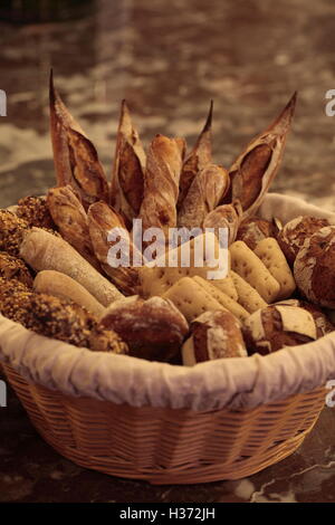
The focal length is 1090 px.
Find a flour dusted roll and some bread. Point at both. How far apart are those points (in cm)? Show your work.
Flour dusted roll: at (278, 328), depth ≈ 114.4 cm
Bread: at (75, 154), depth ≈ 140.7 cm
Gap in the image plane ≈ 31.5 cm
Depth gap = 140.7 − 114.4 = 26.3 cm
Distance = √(gap in the image plane² + depth gap²) = √(31.5² + 26.3²) = 41.0 cm
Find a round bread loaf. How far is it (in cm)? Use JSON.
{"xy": [147, 326], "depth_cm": 112.5}
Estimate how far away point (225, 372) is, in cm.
104.6
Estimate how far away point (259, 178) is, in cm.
141.5
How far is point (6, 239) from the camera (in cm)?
129.6
